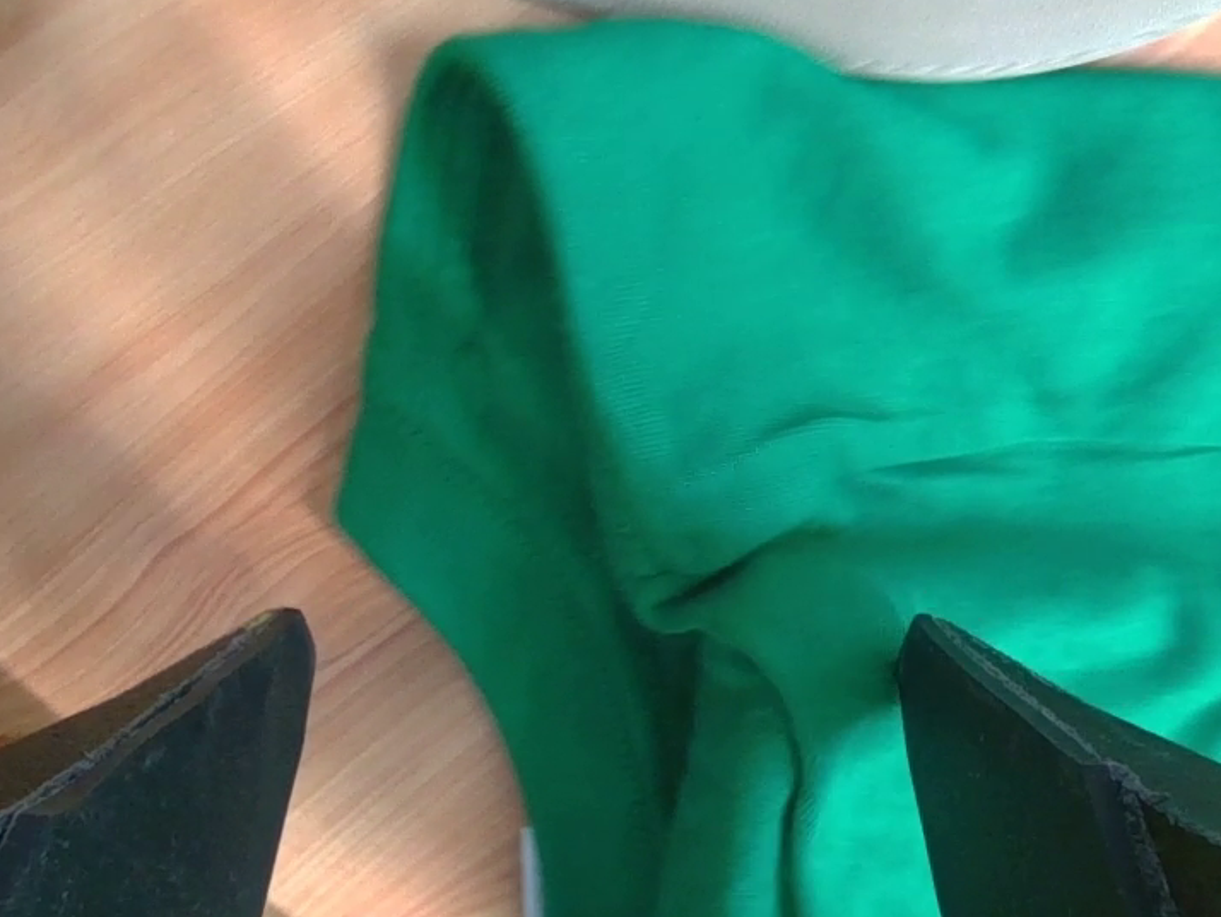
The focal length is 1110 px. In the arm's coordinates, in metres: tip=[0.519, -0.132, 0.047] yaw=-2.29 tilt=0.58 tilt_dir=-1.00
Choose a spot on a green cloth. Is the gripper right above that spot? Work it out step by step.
Green cloth: pixel (1153, 372)
Going straight down, the gripper lands at: (581, 592)
Error right in the picture ≈ 0.093 m
Error up in the picture ≈ 0.031 m
Picture right, in the arm's axes = (cos(yaw), sin(yaw)) = (cos(-2.29), sin(-2.29)) = (-0.659, -0.752)
Picture up, in the arm's axes = (-sin(yaw), cos(yaw)) = (0.752, -0.659)
Move = error right × picture right + error up × picture up = 0.093 × (-0.659, -0.752) + 0.031 × (0.752, -0.659) = (-0.038, -0.090) m
New position = tip + move = (0.519, -0.132) + (-0.038, -0.090) = (0.481, -0.222) m
Distance to move = √((-0.038)² + (-0.090)²) = 0.098 m
Lined up (within 0.02 m)? 0.098 ≥ 0.02, so no
